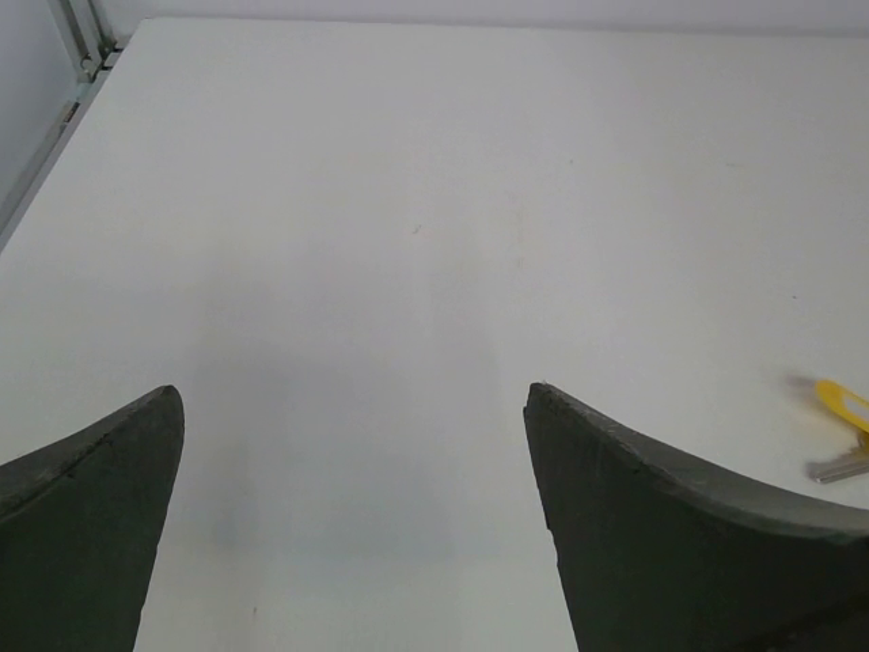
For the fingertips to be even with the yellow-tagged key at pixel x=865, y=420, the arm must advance 5.4 cm.
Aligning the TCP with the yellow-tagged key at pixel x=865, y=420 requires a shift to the right.
